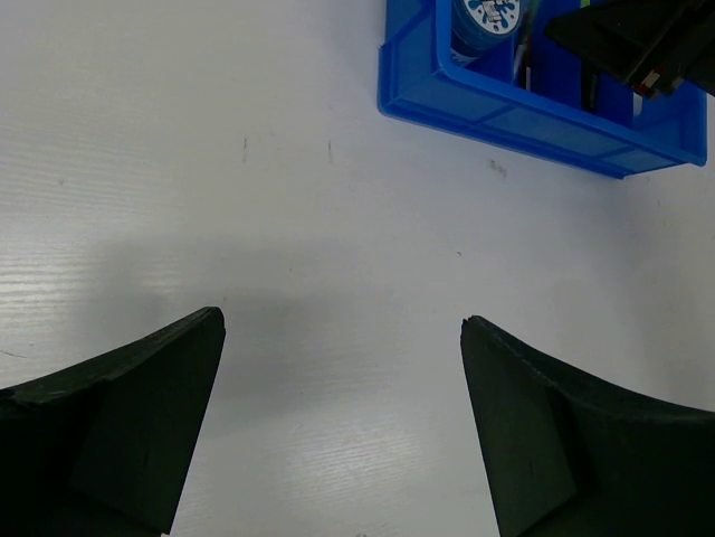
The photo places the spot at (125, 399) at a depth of 8.9 centimeters.
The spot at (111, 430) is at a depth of 8.4 centimeters.
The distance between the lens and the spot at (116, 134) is 26.2 centimeters.
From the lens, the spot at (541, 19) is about 41.9 centimeters away.
